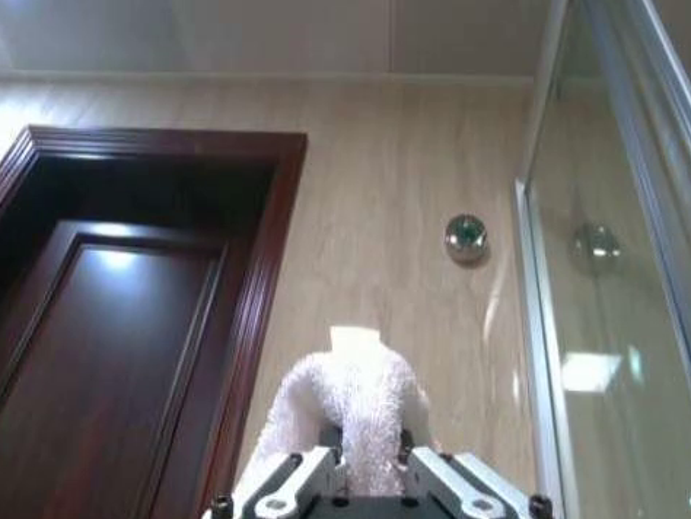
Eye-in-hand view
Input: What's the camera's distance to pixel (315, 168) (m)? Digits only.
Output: 1.20
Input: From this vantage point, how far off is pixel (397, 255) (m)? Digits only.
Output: 1.03
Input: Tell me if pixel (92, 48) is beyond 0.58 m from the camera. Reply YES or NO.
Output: YES
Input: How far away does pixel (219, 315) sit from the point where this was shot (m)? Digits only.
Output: 1.11
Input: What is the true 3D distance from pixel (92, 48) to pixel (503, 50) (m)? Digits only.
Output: 1.20
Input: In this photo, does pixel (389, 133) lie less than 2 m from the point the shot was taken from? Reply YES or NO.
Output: YES
